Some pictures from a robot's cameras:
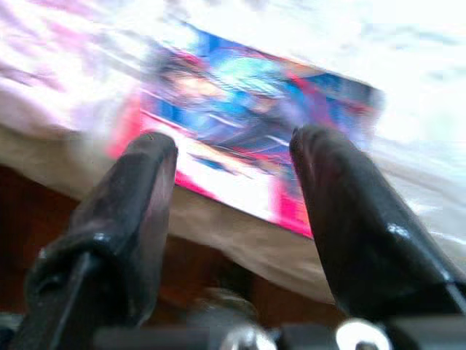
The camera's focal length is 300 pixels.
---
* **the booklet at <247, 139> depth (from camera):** 28.9 centimeters
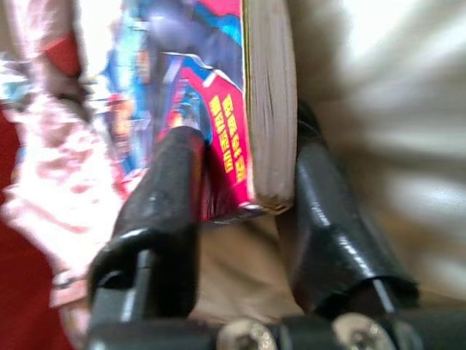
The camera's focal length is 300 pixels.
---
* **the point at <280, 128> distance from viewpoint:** 6.6 centimeters
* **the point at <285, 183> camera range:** 6.4 centimeters
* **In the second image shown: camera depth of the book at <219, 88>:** 8.2 centimeters
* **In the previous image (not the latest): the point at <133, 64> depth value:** 30.2 centimeters
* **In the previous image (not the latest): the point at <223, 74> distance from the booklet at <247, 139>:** 7.2 centimeters
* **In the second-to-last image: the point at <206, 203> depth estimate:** 29.9 centimeters
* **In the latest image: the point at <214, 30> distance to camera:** 8.3 centimeters
